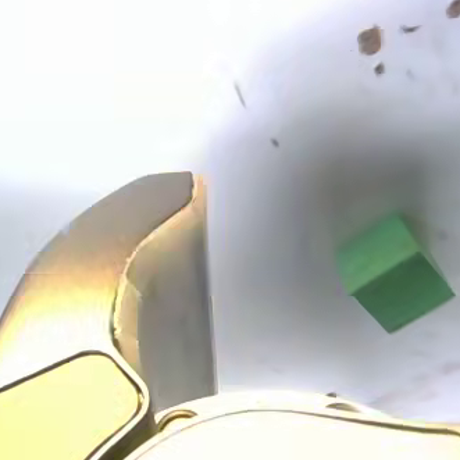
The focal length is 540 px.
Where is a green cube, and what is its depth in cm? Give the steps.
Position in the image: (387, 270)
Endpoints: (364, 233), (416, 318)
Apparent size = sqrt((416 - 364)^2 + (318 - 233)^2) = 100 px
Physical size: about 5.3 cm
Depth = focal length * physical size / apparent size = 540 * 5.3 / 100 = 28.6 cm
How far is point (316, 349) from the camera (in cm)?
34.8
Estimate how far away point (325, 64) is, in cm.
25.4
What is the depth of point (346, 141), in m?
0.27
